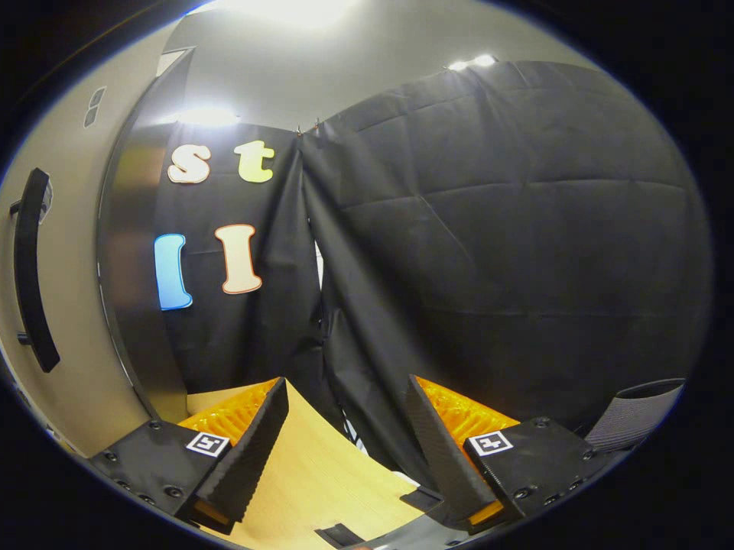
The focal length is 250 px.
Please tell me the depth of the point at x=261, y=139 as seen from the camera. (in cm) It's roughly 93.3cm from the lens.
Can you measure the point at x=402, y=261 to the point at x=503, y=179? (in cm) It comes to 38.9cm.
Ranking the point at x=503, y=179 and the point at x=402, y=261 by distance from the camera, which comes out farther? The point at x=402, y=261 is further.
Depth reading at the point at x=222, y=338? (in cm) It's about 77.2cm away.
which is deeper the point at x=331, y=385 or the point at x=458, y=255 I'd go with the point at x=331, y=385.
